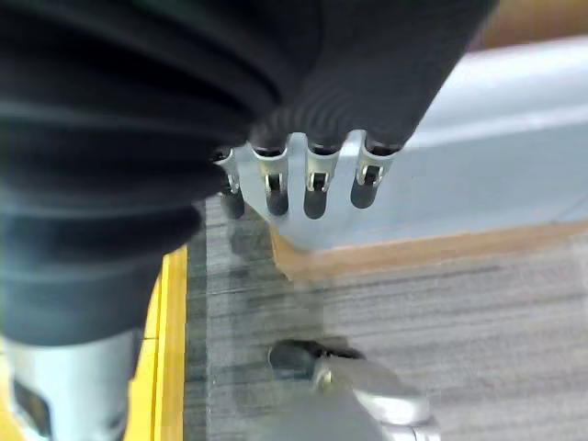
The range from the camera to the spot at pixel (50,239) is 2.8 in.
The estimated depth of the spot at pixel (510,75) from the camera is 5.9 in.
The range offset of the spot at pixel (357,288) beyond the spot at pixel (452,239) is 4.6 in.
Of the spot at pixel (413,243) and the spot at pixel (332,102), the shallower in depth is the spot at pixel (332,102).
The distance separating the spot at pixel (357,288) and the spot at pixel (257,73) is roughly 21.6 in.
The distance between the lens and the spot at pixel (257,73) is 2.5 in.
